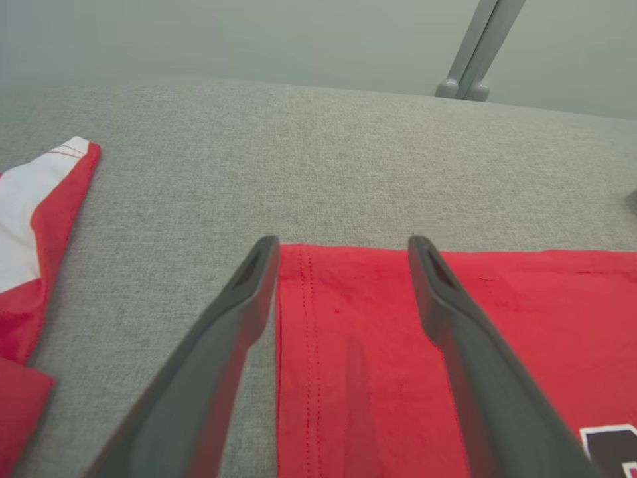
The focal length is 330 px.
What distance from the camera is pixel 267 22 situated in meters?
0.492

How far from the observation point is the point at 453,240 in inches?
8.11

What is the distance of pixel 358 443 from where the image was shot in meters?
0.140

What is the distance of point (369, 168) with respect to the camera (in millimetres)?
237

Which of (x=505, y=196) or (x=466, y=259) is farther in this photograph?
(x=505, y=196)

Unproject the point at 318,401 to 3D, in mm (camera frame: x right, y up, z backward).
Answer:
(0, -73, -147)

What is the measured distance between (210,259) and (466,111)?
11.29 inches

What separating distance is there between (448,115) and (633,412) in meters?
0.258

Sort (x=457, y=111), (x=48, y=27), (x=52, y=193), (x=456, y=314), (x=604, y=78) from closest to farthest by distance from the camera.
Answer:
1. (x=456, y=314)
2. (x=52, y=193)
3. (x=457, y=111)
4. (x=48, y=27)
5. (x=604, y=78)

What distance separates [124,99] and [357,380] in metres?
0.279

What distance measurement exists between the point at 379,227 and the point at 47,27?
628mm

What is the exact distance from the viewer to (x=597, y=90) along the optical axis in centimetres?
59.6

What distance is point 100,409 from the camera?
14.1 cm

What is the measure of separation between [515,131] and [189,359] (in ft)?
1.112

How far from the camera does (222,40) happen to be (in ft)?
1.682

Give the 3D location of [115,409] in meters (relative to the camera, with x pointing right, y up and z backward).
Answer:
(-0.088, -0.074, -0.141)

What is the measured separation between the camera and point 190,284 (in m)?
0.174

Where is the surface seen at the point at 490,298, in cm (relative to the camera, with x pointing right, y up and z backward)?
(9.7, -3.3, -17.9)

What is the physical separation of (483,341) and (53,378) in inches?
6.69

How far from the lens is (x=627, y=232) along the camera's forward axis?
0.227m

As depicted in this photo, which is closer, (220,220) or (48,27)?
(220,220)

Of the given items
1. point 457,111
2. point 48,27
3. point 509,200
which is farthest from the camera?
point 48,27

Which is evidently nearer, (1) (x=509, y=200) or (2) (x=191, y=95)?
(1) (x=509, y=200)
